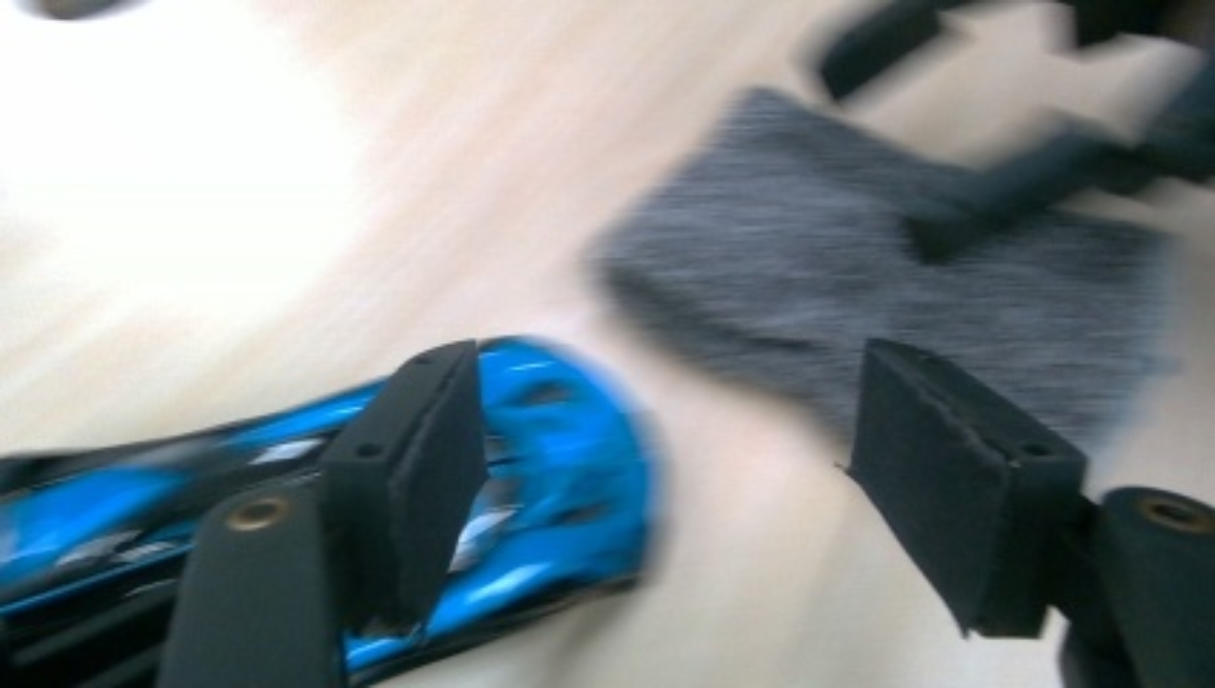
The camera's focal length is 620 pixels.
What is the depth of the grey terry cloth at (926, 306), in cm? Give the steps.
Actual size ≈ 16.3 cm
Edge pixels: (646, 203), (1135, 383)
Size in pixels = √((1135 − 646)² + (383 − 203)²) = 521 px
Depth = focal length × actual size / size in pixels = 620 × 16.3 / 521 = 19.4 cm
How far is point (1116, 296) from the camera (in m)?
0.202
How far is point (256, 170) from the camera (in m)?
0.217
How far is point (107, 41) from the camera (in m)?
0.247
